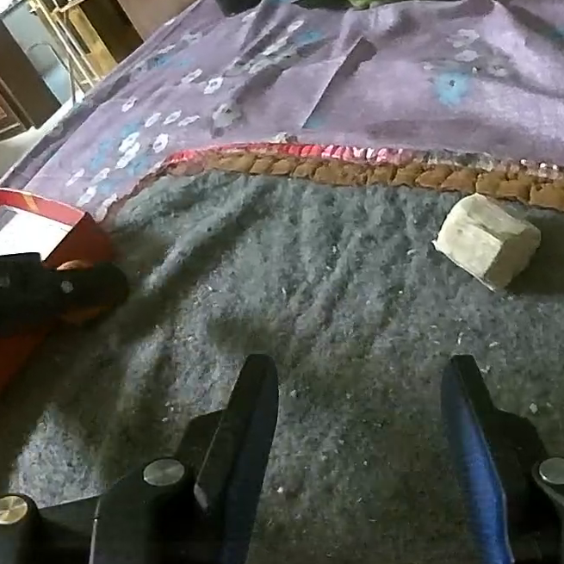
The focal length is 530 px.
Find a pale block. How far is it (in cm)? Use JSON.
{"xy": [489, 242], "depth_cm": 16.9}
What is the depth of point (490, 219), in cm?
17.5
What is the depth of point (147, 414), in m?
0.203
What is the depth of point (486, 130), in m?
0.250
